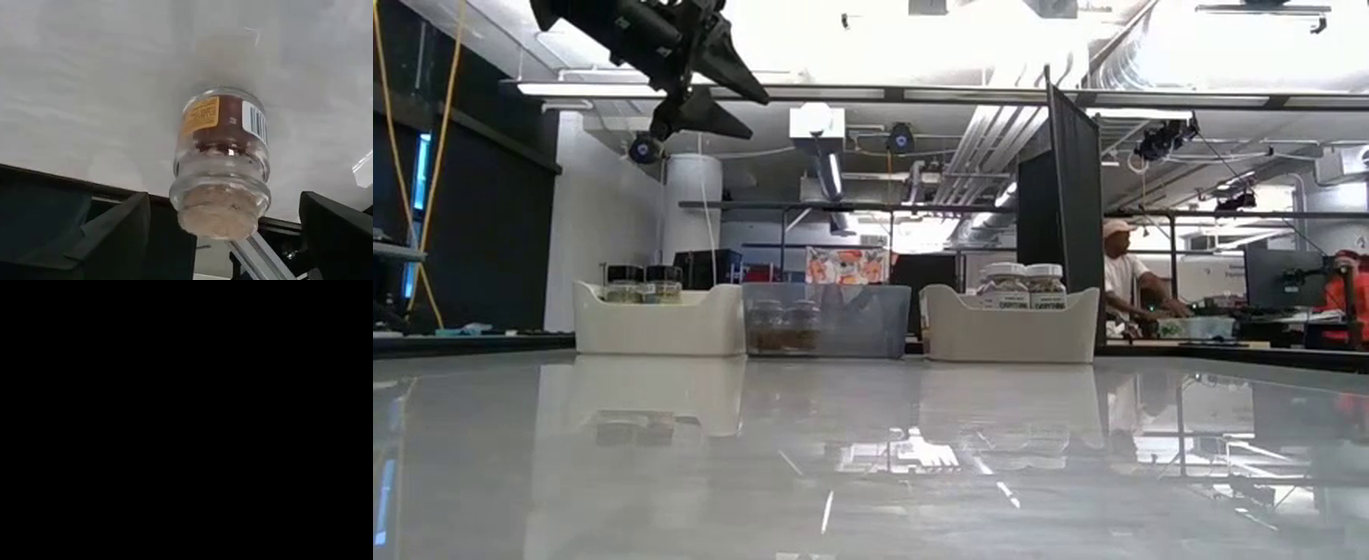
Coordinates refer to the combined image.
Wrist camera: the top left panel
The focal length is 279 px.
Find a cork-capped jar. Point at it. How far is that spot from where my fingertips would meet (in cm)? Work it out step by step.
Where the fingertips would meet: pixel (229, 203), depth ≈ 10.9 cm
Cork-capped jar: pixel (221, 163), depth ≈ 11.4 cm
Ahead = object depth - fingertip depth = 11.4 - 10.9 = 0.5 cm
Right of the fingertips ≈ -0.3 cm
Down from the fingertips ≈ -1.5 cm
Straight-line distance = √(ahead² + right² + down²) = √(0.5² + (-0.3)² + (-1.5)²) = 1.6 cm
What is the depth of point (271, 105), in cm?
14.7
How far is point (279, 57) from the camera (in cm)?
12.5
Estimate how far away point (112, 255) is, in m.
0.071
